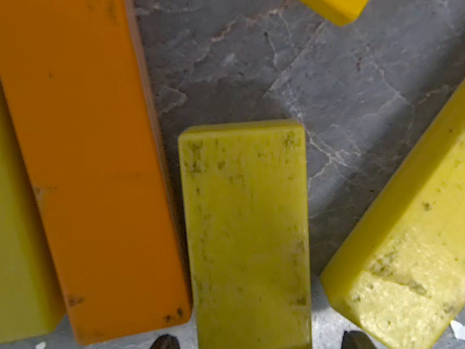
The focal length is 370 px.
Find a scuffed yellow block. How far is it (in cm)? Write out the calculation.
Position in the image: (249, 270)
Endpoints: (194, 307), (310, 297)
Apparent size = √((310 − 194)² + (307 − 297)²) = 116 px
True size ≈ 2.9 cm
Distance from the camera = focal length × true size ÷ apparent size = 370 × 2.9 ÷ 116 = 9.2 cm
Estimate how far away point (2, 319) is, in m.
0.086
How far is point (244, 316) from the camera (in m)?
0.093
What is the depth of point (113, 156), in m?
0.082
